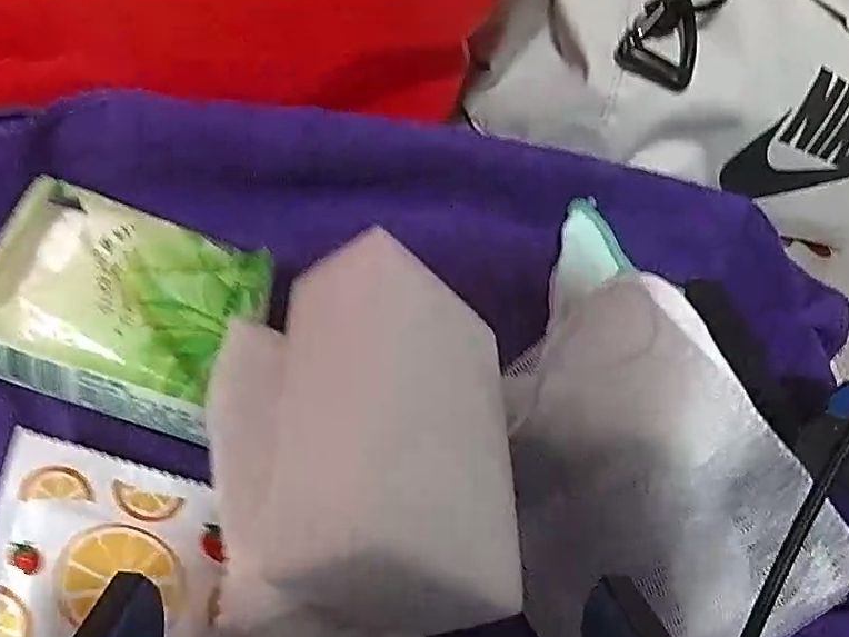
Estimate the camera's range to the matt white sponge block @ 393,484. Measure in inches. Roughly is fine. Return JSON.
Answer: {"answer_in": 5}
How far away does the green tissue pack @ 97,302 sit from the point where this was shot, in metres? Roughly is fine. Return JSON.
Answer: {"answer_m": 0.15}
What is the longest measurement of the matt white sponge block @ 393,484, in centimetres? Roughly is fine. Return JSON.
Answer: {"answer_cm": 9}
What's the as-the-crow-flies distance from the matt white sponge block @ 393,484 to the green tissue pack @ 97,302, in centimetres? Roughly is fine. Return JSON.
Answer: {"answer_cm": 8}
